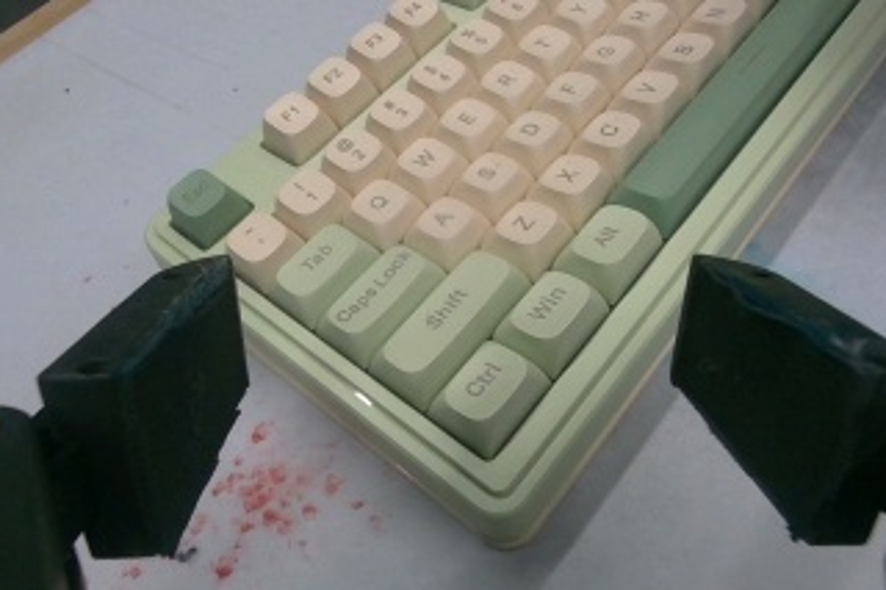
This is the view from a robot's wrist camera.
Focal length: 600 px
Q1. what is distance between the green space bar at (663, 186) and the Ctrl key at (491, 394)
In cm, please. Answer in a sentence.
A1. The distance separating the green space bar at (663, 186) and the Ctrl key at (491, 394) is roughly 7 cm.

Q2. With the gripper opened to 4 cm, will the Ctrl key at (491, 394) fit between the fingers? Yes or no?
A2. yes

Q3. Which object lies further away from the lens, the keyboard or the Ctrl key at (491, 394)? Answer in a sentence.
A3. Checking the keyboard against the Ctrl key at (491, 394), the farther from the camera turns out to be the keyboard.

